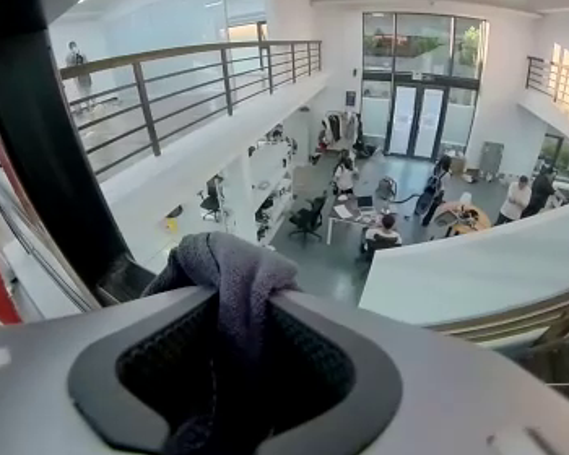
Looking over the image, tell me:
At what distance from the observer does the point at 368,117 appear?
6038 mm

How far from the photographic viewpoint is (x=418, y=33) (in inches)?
169.70

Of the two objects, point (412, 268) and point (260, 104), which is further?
point (260, 104)

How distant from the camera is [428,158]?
6236 millimetres

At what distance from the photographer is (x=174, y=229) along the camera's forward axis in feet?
16.141

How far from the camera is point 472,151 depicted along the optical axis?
5.541 m

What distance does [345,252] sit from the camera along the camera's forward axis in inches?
164.72

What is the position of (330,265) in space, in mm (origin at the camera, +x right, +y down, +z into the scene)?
(744, 620, 4019)

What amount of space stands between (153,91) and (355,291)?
3583 mm

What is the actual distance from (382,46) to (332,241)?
4771 millimetres

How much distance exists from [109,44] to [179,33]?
220.7 centimetres

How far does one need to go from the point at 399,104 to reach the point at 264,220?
4.727m

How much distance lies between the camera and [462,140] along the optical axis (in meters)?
5.620

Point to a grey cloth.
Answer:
[226,273]

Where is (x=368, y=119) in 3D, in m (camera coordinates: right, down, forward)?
(2.326, -2.809, 6.069)

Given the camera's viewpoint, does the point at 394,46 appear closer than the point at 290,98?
No

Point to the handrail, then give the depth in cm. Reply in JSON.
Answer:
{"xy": [145, 104], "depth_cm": 143.2}

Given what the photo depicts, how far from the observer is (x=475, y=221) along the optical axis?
3.450 metres

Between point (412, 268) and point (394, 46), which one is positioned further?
point (394, 46)
